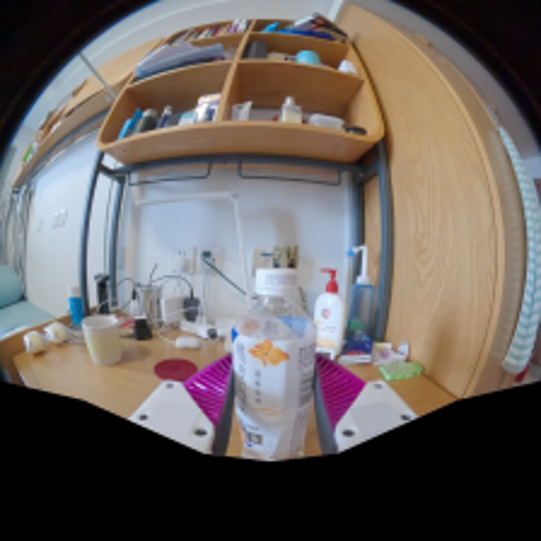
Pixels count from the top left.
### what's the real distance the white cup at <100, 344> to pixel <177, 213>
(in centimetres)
49 centimetres

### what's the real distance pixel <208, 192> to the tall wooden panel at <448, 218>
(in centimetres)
66 centimetres

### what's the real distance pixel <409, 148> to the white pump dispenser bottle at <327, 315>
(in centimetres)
43 centimetres

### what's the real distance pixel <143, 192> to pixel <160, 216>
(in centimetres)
13 centimetres

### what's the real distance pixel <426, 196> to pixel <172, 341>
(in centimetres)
66 centimetres

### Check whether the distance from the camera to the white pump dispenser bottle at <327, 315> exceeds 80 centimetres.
No

